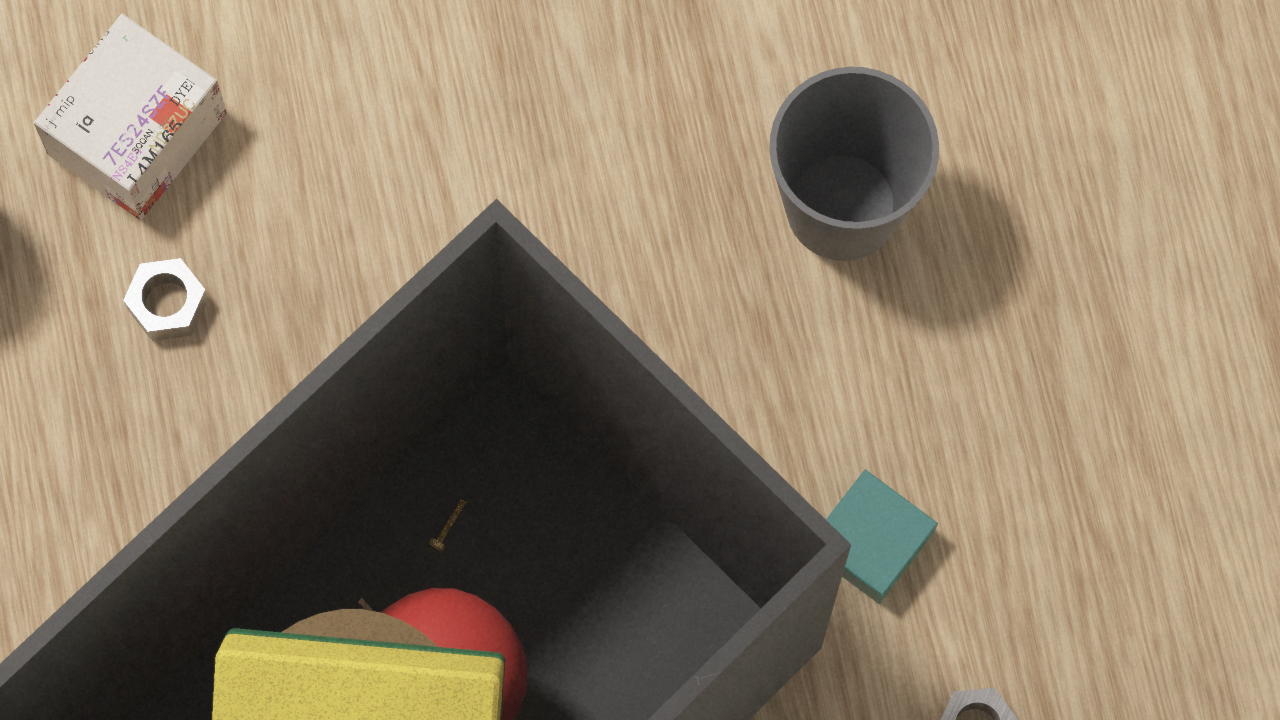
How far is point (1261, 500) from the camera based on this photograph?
177.6 centimetres

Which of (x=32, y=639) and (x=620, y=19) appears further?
(x=620, y=19)

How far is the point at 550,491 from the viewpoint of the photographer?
69.74 inches

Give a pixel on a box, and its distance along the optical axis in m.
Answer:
(131, 116), 1.768 m

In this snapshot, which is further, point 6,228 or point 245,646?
point 6,228

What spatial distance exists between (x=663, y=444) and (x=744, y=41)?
26.0cm

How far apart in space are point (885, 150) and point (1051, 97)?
0.298 ft

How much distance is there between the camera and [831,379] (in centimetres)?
178.9

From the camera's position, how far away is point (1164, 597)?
5.789 ft

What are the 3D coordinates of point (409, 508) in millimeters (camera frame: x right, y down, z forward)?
(-104, 67, 1769)

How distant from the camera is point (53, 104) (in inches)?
69.64

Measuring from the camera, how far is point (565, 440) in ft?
5.832

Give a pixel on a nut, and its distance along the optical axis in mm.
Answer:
(157,277), 1786 mm

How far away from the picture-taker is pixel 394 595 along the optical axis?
1.759m

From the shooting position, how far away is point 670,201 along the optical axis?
181.0cm

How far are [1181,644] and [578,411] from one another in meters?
0.290

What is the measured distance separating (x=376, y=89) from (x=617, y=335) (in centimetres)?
30.4

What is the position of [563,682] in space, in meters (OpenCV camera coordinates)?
(-0.034, 0.144, 1.749)
